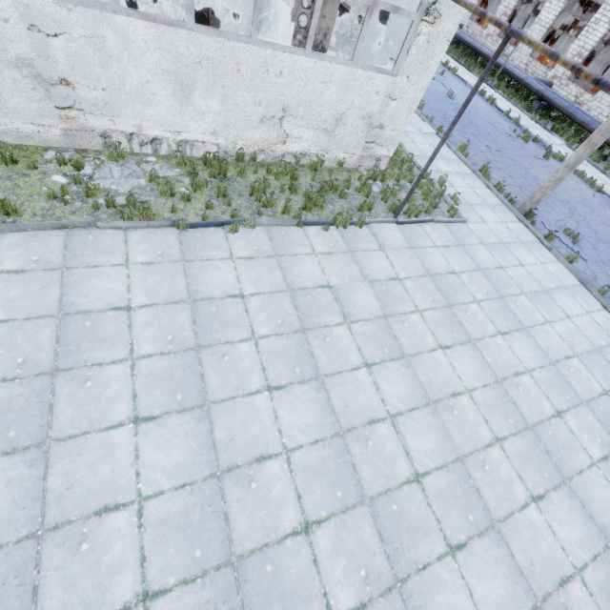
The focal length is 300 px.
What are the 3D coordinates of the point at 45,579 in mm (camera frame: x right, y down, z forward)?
(-2814, 2969, 3305)

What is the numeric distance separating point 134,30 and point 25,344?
6200 millimetres

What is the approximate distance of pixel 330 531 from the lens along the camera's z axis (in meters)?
4.25

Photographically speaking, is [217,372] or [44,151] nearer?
[217,372]

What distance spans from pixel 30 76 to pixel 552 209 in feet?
57.2

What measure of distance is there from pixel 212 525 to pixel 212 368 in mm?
2171

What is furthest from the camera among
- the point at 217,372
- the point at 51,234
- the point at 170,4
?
the point at 170,4

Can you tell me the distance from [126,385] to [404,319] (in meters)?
5.57

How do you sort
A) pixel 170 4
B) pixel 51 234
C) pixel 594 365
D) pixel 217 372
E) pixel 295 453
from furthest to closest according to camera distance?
pixel 170 4 → pixel 594 365 → pixel 51 234 → pixel 217 372 → pixel 295 453

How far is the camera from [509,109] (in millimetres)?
21188

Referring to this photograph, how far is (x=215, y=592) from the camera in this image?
11.8 feet

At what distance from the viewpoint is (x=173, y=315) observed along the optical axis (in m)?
5.49

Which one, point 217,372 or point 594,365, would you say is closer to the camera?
point 217,372

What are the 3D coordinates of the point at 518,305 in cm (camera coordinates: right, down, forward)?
(589, 1, 843)

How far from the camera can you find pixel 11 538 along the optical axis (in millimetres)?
3412

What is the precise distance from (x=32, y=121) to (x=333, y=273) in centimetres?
735

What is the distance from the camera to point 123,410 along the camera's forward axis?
4418mm

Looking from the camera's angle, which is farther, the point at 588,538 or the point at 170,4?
the point at 170,4

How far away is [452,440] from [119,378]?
5.71 meters

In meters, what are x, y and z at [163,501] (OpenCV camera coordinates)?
(-1.83, 2.55, 3.95)

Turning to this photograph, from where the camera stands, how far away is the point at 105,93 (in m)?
6.63

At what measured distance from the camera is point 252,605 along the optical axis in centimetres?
362

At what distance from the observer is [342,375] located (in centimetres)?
571
